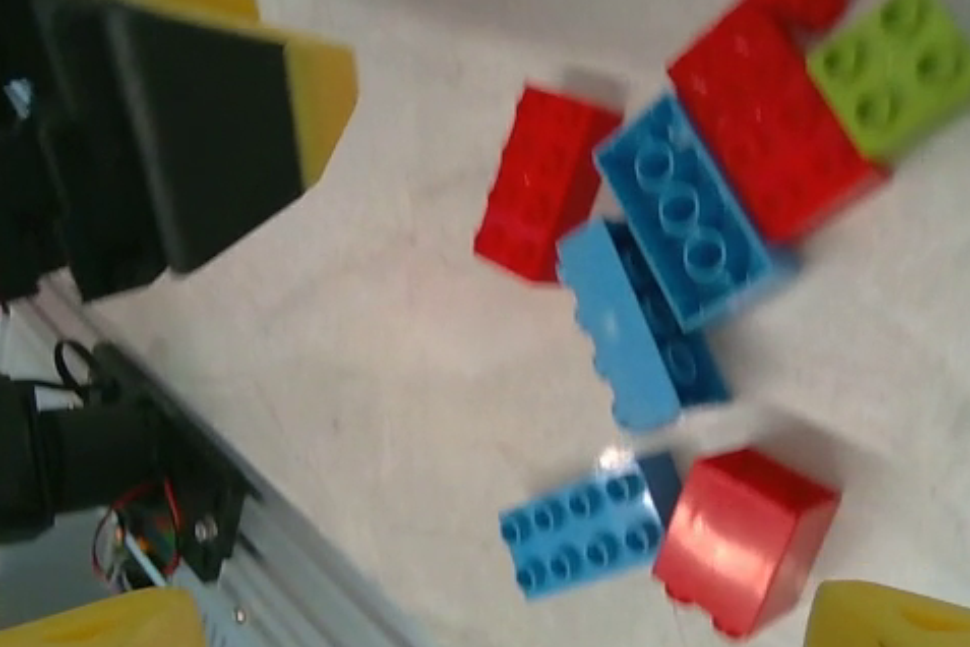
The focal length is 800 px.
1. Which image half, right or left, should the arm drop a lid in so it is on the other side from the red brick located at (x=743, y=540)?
Left.
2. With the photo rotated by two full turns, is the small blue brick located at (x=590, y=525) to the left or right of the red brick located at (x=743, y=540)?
Left.
